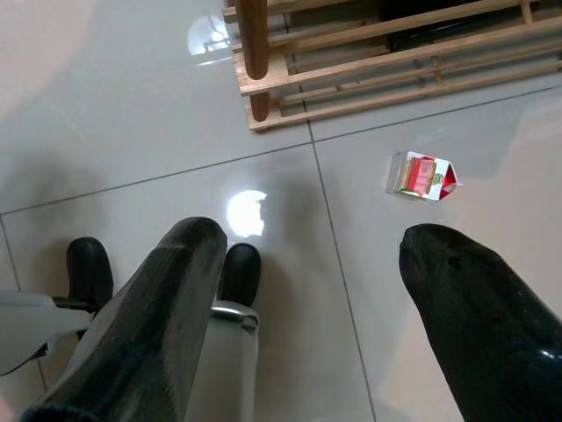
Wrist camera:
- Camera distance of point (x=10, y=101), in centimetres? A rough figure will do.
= 63
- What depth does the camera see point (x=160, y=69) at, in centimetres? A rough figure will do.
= 63
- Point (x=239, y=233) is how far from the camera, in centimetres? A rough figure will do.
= 64
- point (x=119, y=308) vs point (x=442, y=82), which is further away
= point (x=442, y=82)
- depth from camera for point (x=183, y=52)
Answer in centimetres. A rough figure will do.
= 63
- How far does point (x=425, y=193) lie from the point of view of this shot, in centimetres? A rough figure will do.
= 57
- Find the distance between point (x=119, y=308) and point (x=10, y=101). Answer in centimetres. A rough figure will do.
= 77
